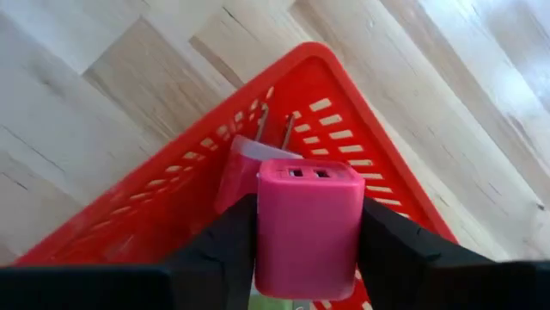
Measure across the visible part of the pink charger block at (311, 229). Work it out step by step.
Actual span ≈ 3.1 cm
Edge pixels: (257, 227), (359, 231)
Span in pixels = √((359 - 257)² + (231 - 227)²) = 102 px
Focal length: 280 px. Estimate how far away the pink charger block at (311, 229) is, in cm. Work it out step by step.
Distance from the camera = focal length · actual span / span in pixels = 280 · 3.1 / 102 = 8.5 cm
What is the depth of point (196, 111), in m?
0.132
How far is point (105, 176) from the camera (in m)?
0.126
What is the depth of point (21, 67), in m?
0.115
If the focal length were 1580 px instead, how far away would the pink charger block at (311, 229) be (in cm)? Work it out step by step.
Distance from the camera = focal length · actual span / span in pixels = 1580 · 3.1 / 102 = 48.0 cm
